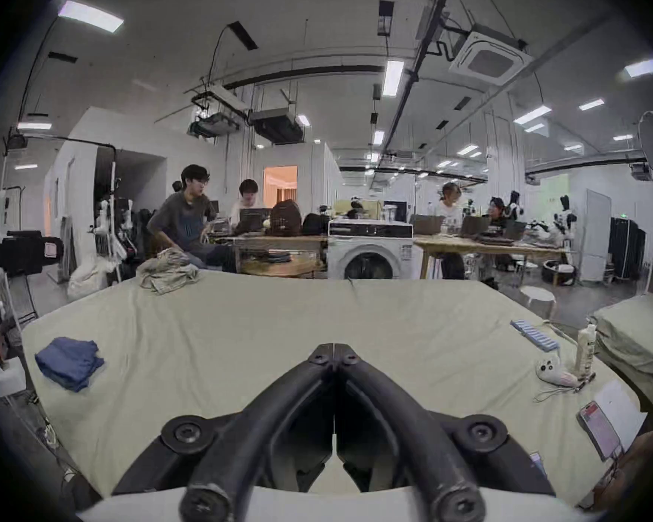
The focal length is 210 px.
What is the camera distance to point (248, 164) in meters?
5.617

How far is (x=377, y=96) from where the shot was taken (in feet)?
14.227

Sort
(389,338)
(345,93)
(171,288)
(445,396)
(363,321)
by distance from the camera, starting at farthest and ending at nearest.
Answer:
(345,93)
(171,288)
(363,321)
(389,338)
(445,396)

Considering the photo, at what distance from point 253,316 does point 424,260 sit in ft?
4.024

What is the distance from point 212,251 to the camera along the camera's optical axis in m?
1.681

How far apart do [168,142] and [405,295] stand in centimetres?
562.8

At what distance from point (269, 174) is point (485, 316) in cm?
636.6

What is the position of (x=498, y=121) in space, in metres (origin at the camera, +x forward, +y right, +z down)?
(3.621, 4.680, -3.759)

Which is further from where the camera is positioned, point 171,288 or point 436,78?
point 436,78

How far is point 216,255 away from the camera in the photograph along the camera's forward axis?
5.582 feet

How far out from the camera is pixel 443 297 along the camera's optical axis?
81.5 cm

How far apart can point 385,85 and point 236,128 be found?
414.0 cm

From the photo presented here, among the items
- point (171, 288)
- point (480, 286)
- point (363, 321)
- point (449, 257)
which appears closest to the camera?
point (363, 321)

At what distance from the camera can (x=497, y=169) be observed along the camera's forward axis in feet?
13.852

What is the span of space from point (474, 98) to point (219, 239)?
256.05 inches

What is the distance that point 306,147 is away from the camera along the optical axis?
570.2 cm

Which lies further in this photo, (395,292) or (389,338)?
(395,292)

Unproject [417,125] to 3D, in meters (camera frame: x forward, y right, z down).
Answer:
(5.251, 2.796, -4.158)

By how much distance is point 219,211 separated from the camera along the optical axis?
5491mm

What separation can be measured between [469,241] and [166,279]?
1973 millimetres

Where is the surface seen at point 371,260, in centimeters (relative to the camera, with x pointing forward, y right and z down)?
(146.1, 31.8, 0.0)

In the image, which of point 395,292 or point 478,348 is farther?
point 395,292

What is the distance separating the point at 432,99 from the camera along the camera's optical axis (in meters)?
4.052
